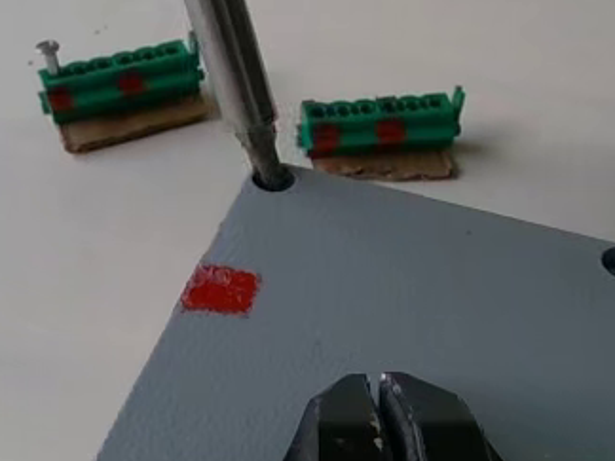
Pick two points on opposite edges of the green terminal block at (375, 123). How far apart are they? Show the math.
Real span ≈ 4.6 cm
Edge pixels: (299, 130), (458, 117)
Span in pixels = √((458 − 299)² + (130 − 117)²) = 160 px
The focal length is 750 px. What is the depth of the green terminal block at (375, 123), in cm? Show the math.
Depth = focal length × real span ÷ span in pixels = 750 × 4.6 ÷ 160 = 21.6 cm
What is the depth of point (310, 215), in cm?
13.0
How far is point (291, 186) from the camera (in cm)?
13.4
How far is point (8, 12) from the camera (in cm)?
25.6
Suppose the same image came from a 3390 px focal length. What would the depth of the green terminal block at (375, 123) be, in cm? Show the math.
Depth = focal length × real span ÷ span in pixels = 3390 × 4.6 ÷ 160 = 97.5 cm
